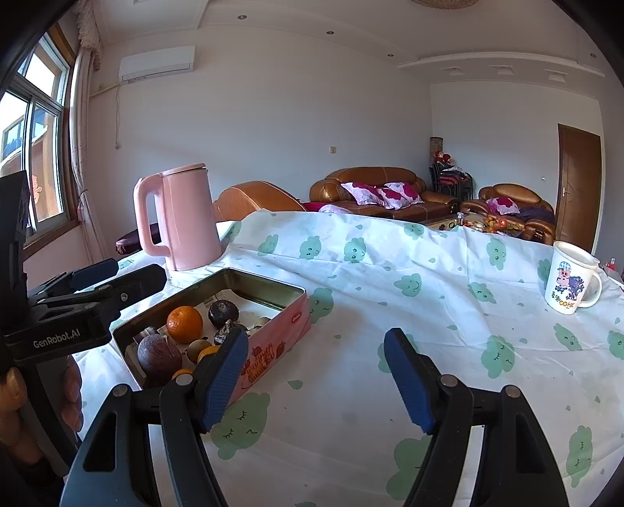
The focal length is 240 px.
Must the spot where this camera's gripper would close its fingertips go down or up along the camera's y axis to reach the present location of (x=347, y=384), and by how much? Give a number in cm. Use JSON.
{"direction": "down", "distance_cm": 6.9}

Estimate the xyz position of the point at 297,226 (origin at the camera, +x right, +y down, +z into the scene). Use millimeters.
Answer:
(-39, -95, 523)

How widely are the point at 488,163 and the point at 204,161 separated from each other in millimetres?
4317

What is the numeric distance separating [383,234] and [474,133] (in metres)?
4.44

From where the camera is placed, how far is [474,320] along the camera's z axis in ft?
0.81

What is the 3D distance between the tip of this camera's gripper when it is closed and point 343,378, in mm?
105

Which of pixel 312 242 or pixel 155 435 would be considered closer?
pixel 155 435

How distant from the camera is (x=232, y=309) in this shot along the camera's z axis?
0.926ft

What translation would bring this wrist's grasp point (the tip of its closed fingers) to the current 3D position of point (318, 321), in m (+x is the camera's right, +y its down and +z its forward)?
(0.003, 0.028, 0.160)

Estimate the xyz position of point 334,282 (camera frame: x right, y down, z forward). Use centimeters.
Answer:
(3.0, 2.1, 37.5)

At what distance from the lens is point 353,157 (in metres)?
3.02

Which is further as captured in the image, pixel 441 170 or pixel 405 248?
pixel 441 170

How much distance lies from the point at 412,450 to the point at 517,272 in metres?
0.38

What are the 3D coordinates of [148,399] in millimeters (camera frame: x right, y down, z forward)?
(-60, 47, 61)

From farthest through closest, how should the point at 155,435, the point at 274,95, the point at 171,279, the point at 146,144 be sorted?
1. the point at 274,95
2. the point at 146,144
3. the point at 171,279
4. the point at 155,435

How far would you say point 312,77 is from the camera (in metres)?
2.31

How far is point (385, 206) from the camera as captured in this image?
2.52 m

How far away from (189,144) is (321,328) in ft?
8.03

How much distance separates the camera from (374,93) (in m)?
2.84

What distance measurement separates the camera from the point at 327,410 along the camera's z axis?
0.17 m

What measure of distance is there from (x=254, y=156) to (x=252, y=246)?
2.22 m

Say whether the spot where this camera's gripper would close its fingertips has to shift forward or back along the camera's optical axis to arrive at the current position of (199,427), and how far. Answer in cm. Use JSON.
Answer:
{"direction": "back", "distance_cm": 7.3}

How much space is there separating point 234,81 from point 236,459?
2909 mm

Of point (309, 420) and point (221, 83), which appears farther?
point (221, 83)

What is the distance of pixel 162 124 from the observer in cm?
167.1

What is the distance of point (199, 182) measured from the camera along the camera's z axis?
429 mm

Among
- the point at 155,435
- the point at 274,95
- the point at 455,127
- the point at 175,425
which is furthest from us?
the point at 455,127
